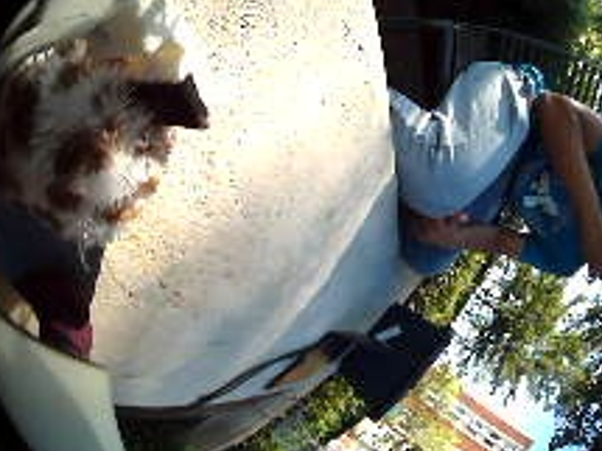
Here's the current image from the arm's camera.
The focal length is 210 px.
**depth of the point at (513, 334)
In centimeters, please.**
About 299.3 centimeters

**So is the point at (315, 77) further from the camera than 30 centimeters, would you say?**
No

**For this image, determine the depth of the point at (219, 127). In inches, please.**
About 5.1 inches

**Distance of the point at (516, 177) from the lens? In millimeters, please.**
About 358 millimeters

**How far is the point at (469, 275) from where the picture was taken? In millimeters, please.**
About 3660 millimeters

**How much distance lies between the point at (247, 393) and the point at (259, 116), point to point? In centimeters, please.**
About 59.9 centimeters

